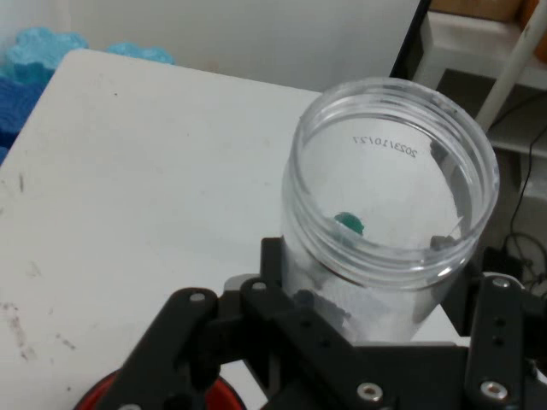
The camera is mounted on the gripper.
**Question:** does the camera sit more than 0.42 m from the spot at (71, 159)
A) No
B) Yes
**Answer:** B

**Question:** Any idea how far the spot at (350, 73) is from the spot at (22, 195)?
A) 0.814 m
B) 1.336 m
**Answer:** A

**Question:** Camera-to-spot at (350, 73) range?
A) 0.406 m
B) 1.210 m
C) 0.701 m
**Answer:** B

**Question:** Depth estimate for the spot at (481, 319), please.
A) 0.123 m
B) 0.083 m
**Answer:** A

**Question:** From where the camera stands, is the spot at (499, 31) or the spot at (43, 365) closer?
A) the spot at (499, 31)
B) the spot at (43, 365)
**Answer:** B

